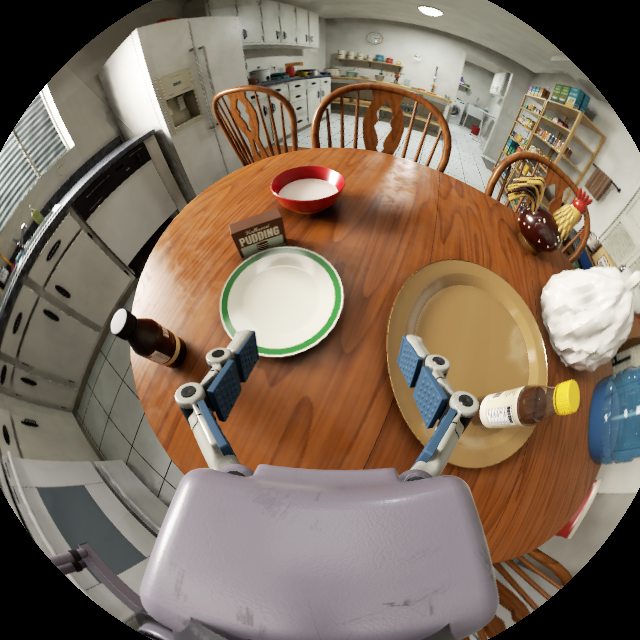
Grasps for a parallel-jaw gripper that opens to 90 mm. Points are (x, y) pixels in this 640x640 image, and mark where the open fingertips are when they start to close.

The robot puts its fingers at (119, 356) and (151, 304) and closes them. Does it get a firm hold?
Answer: Yes

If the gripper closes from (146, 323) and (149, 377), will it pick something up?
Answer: No

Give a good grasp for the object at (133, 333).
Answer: [[128, 352], [146, 312]]

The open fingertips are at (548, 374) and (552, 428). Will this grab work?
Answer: Yes

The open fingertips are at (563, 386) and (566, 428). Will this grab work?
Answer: No

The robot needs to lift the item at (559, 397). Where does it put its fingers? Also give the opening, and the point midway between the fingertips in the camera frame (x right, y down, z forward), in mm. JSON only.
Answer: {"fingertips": [[550, 376], [552, 426]], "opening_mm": 54, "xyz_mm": [237, 83, 119]}

